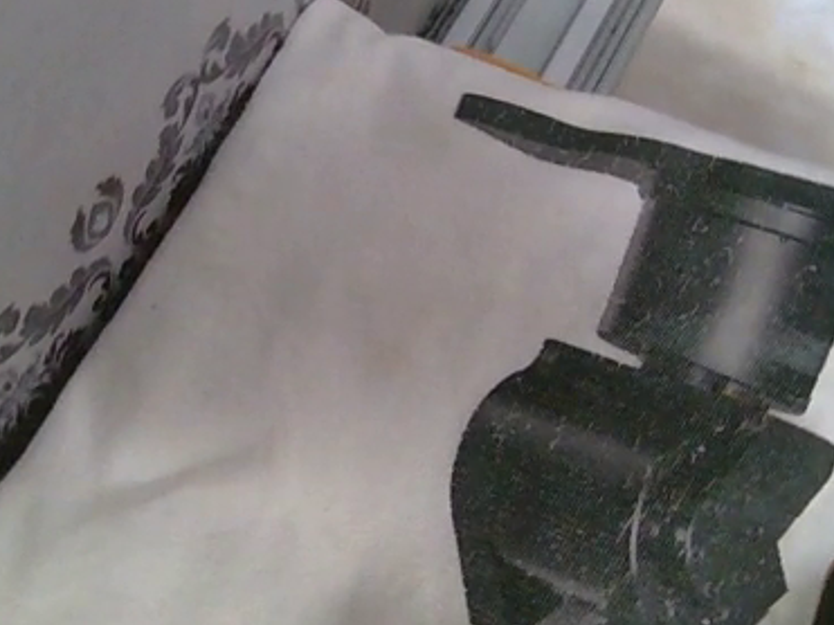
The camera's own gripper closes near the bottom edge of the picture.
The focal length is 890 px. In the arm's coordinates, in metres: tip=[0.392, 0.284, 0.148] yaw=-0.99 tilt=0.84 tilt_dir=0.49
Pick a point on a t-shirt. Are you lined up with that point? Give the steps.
T-shirt: pixel (270, 378)
Going straight down, the gripper lands at: (333, 605)
Gap right in the image: about -0.012 m
Gap up in the image: about 0.039 m
Image right, in the arm's axes = (cos(yaw), sin(yaw)) = (cos(-0.99), sin(-0.99)) = (0.549, -0.836)
Image up, in the arm's axes = (-sin(yaw), cos(yaw)) = (0.836, 0.549)
Move = gap right * image right + gap up * image up = -0.012 * (0.549, -0.836) + 0.039 * (0.836, 0.549) = (0.026, 0.031) m
New position = tip + move = (0.392, 0.284) + (0.026, 0.031) = (0.418, 0.315) m
Length of the move = sqrt(0.026^2 + 0.031^2) = 0.040 m
Lined up (within 0.02 m)? 0.040 >= 0.02, so no
